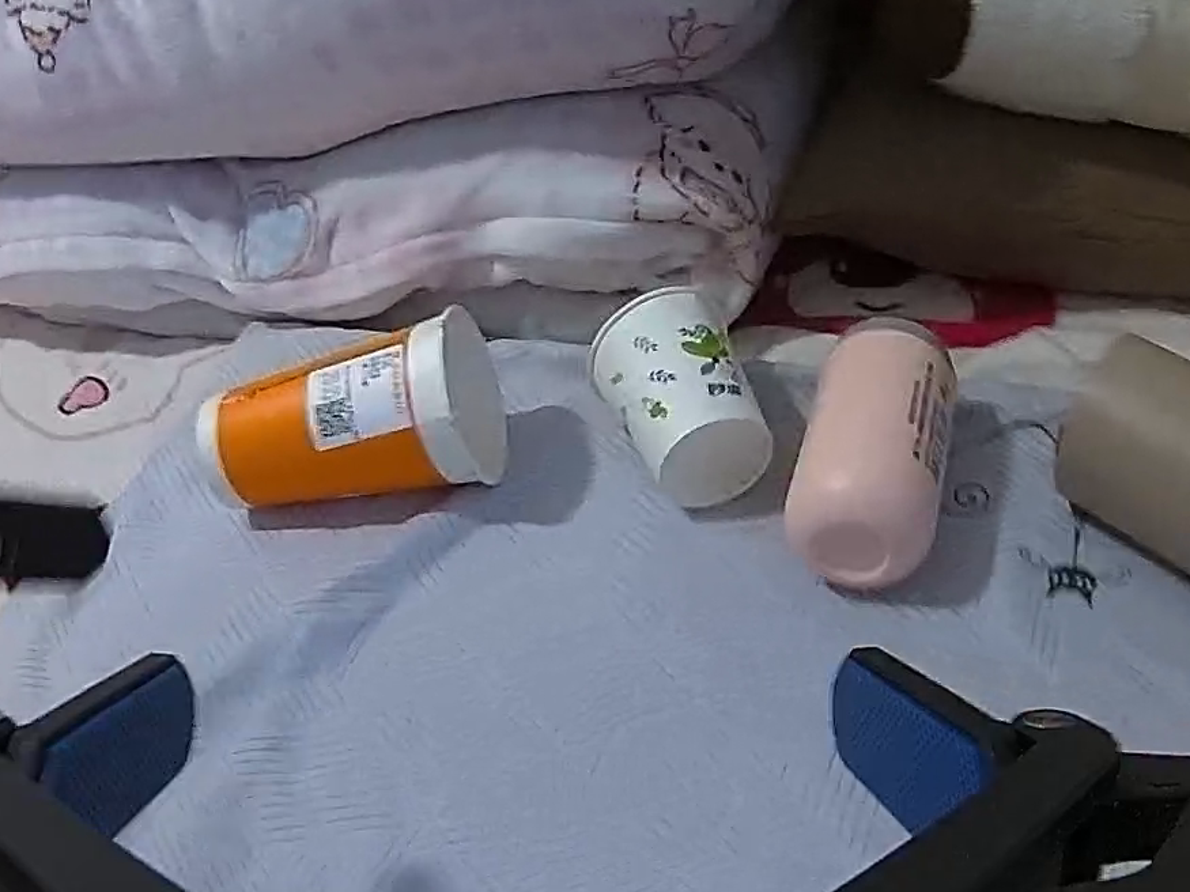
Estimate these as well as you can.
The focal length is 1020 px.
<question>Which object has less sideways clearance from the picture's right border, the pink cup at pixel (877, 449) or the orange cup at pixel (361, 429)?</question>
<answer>the pink cup</answer>
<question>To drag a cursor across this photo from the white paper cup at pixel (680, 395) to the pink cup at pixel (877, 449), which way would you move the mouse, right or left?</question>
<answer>right</answer>
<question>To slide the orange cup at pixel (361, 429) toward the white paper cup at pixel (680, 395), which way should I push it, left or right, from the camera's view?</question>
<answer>right</answer>
